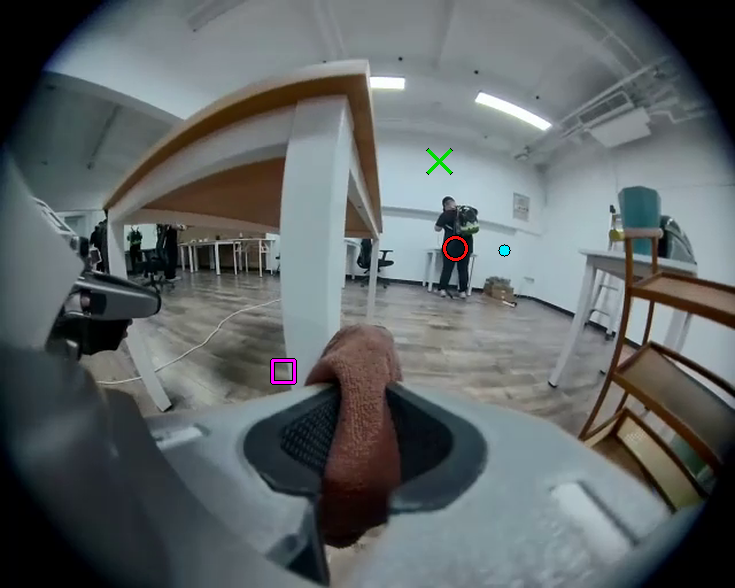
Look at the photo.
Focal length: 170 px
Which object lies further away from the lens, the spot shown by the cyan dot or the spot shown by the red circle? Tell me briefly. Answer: The spot shown by the cyan dot is the more distant one.
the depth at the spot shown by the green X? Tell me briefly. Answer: 2.68 m, roughly.
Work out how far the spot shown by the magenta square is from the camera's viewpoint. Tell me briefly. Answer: Looks like 0.75 m.
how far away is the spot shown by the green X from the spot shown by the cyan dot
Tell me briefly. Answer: About 2.22 m apart.
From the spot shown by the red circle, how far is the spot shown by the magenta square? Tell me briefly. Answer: roughly 2.60 m
